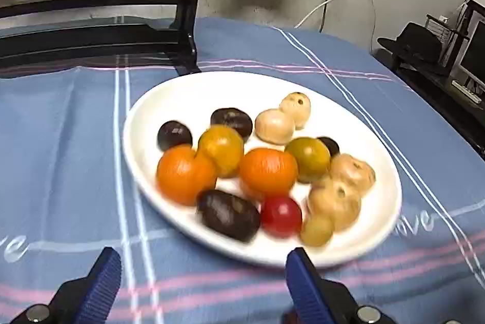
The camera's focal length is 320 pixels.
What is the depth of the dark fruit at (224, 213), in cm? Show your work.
Physical span ≈ 4.5 cm
Edge pixels: (196, 203), (259, 227)
Span in the image = sqrt((259 - 196)^2 + (227 - 203)^2) = 67 px
Distance from the camera = focal length * physical span / span in the image = 320 * 4.5 / 67 = 21.5 cm
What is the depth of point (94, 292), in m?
0.088
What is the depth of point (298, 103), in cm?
31.9
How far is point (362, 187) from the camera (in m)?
0.247
